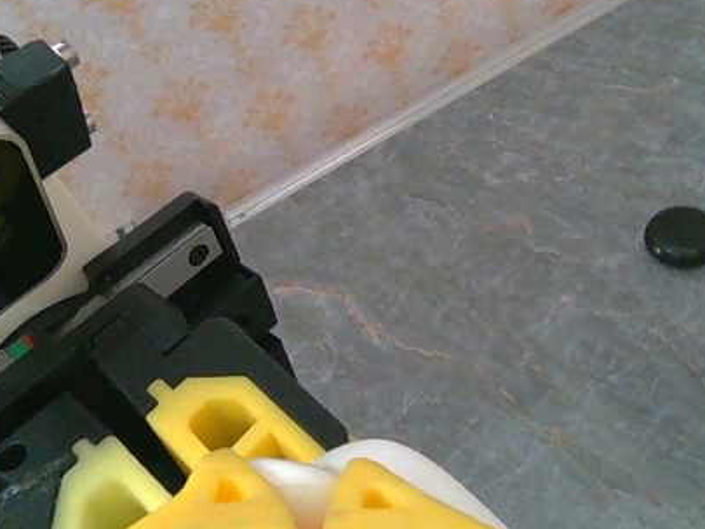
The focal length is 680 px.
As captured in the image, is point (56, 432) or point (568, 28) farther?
point (568, 28)

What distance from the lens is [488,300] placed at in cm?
52.1

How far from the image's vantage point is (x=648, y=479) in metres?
0.414

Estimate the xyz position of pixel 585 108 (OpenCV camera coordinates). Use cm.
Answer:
(20.7, -13.9, 61.1)

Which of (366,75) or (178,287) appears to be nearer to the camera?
(178,287)

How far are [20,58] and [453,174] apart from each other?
0.524 metres

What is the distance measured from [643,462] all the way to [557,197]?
0.223m

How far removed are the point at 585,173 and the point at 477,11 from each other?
0.840ft

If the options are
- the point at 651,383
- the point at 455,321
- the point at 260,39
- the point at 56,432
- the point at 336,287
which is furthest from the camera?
the point at 260,39

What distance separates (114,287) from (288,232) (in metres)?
0.475

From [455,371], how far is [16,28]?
0.442 metres

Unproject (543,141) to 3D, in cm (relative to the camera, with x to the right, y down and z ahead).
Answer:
(16.7, -10.8, 60.1)

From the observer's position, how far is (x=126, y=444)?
0.446 feet

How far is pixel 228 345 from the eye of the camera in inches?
5.37

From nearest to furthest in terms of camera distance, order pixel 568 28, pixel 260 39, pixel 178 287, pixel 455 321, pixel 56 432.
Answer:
pixel 56 432, pixel 178 287, pixel 455 321, pixel 260 39, pixel 568 28

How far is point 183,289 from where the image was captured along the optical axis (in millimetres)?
168

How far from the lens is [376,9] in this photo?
671 millimetres

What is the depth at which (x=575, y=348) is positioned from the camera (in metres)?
0.477

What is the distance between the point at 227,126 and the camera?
2.233 ft

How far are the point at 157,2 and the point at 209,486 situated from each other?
1.875 ft

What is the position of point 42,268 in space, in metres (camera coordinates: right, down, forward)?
(-0.054, 0.001, 0.116)

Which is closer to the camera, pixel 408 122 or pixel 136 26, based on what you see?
pixel 136 26

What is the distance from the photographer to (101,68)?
0.587 meters
